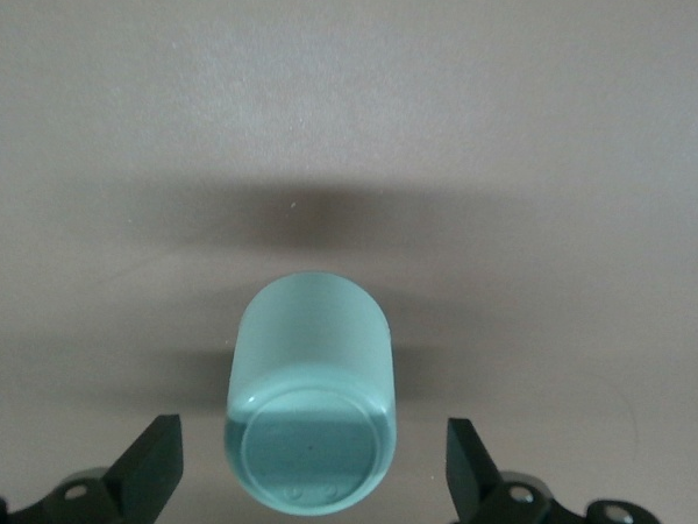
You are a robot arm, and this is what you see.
Looking at this photo, is the spot at (273, 434) or the spot at (226, 9) farther from where the picture was taken?
Answer: the spot at (226, 9)
Camera-to-spot at (564, 108) range? Roughly is fine. Say it as you would aloud.
Answer: twenty centimetres
The spot at (279, 518) is how far from the camera? Roughly is fine. Say it as you would aloud.
Answer: twenty-four centimetres
